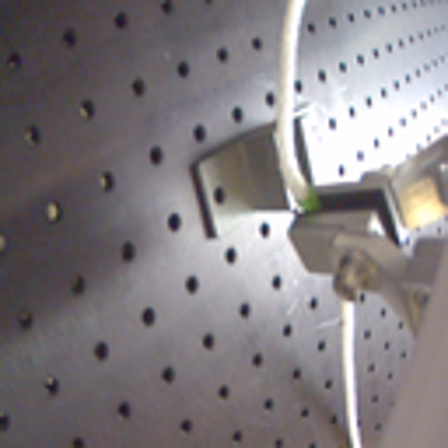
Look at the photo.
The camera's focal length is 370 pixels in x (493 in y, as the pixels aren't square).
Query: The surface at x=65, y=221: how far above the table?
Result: 0.0 cm.
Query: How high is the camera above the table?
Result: 15.2 cm.
